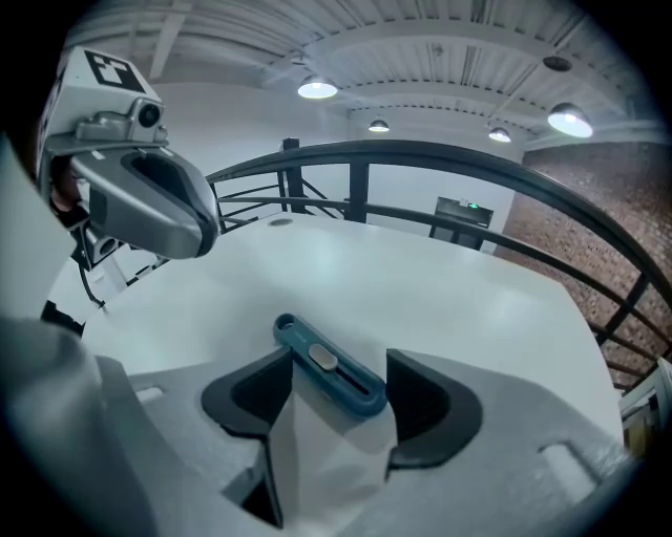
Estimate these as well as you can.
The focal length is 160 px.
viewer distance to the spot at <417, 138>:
3.537 m
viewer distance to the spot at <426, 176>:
4.019 m
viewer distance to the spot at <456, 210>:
4.354 m
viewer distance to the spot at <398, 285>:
0.191 m
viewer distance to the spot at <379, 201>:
5.115 m
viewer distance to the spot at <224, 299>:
0.174 m
